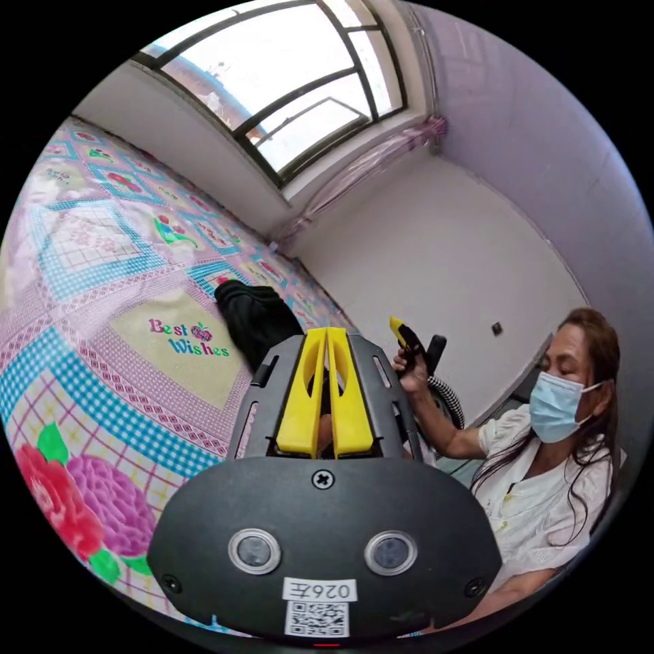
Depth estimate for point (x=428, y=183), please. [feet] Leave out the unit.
4.5
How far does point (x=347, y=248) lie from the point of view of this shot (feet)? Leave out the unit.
5.5
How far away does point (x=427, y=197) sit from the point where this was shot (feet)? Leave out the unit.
4.6
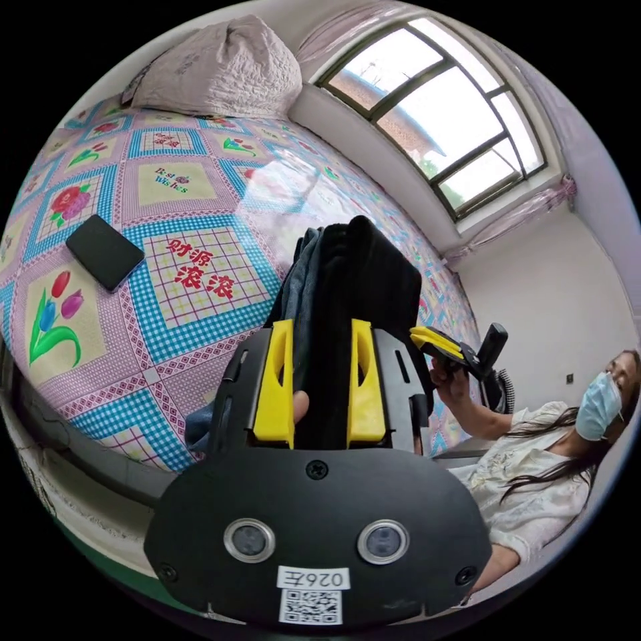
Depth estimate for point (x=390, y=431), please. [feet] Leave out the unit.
0.2
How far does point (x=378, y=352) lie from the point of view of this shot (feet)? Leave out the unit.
0.3
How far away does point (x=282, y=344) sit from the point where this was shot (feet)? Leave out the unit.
0.3
